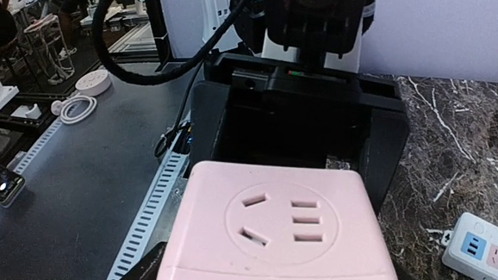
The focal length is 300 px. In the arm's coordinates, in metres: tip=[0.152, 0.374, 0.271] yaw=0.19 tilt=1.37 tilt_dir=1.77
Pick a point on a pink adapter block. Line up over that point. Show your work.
Pink adapter block: pixel (269, 240)
Going straight down, the gripper lands at: (268, 260)
Gap right in the picture ≈ 0.002 m
Gap up in the picture ≈ -0.007 m (as if seen from straight overhead; perspective puts the point's pixel above the landing spot)
Picture right, in the arm's axes = (cos(yaw), sin(yaw)) = (cos(0.19), sin(0.19)) = (0.982, 0.189)
Picture up, in the arm's axes = (-sin(yaw), cos(yaw)) = (-0.189, 0.982)
Move = gap right × picture right + gap up × picture up = 0.002 × (0.982, 0.189) + (-0.007) × (-0.189, 0.982) = (0.003, -0.006) m
Target = tip + move = (0.152, 0.374) + (0.003, -0.006) = (0.155, 0.368) m
Length of the move = √(0.003² + (-0.006)²) = 0.007 m
Already lined up (within 0.02 m)? 0.007 < 0.02, so yes
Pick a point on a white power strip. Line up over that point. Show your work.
White power strip: pixel (483, 252)
Going straight down, the gripper lands at: (268, 260)
Gap right in the picture ≈ 0.264 m
Gap up in the picture ≈ 0.070 m
Picture right, in the arm's axes = (cos(yaw), sin(yaw)) = (cos(0.19), sin(0.19)) = (0.982, 0.189)
Picture up, in the arm's axes = (-sin(yaw), cos(yaw)) = (-0.189, 0.982)
Move = gap right × picture right + gap up × picture up = 0.264 × (0.982, 0.189) + 0.070 × (-0.189, 0.982) = (0.246, 0.119) m
Target = tip + move = (0.152, 0.374) + (0.246, 0.119) = (0.398, 0.493) m
Length of the move = √(0.246² + 0.119²) = 0.273 m
Already lined up (within 0.02 m)? 0.273 ≥ 0.02, so no
